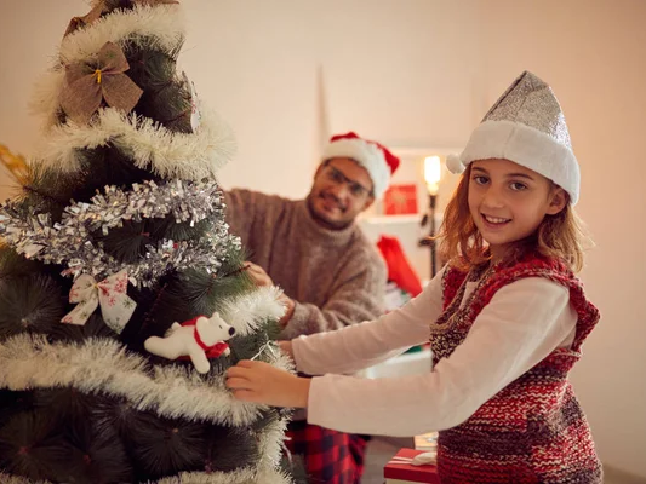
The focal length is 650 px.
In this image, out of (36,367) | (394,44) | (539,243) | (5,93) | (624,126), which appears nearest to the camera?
(36,367)

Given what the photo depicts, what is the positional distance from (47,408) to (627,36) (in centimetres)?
295

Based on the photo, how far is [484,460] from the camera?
125 centimetres

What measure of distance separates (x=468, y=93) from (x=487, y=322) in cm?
318

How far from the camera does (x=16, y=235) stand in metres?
1.04

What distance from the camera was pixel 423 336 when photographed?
1.56 metres

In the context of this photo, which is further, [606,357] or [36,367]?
[606,357]

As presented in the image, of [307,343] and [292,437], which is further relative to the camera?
[292,437]

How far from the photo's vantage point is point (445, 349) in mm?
1337

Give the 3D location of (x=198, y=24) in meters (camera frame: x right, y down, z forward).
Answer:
(-0.55, -0.95, 2.82)

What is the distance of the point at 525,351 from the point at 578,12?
2.74 meters

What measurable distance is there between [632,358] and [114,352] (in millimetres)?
2596

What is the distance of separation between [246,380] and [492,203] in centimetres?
58

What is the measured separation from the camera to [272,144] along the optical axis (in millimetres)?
3195

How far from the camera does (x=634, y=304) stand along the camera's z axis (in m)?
2.94

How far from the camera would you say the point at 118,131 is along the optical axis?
1041mm

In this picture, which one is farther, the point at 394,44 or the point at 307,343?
the point at 394,44

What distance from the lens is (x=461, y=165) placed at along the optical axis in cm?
145

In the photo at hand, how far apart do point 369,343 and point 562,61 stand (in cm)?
250

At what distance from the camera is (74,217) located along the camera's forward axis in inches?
40.9

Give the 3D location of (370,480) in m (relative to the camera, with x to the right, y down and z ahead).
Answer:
(0.18, 0.94, 2.54)

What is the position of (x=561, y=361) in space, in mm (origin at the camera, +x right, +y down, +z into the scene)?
(452, 226, 1237)

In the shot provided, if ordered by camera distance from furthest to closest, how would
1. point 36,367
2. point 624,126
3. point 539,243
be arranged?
1. point 624,126
2. point 539,243
3. point 36,367
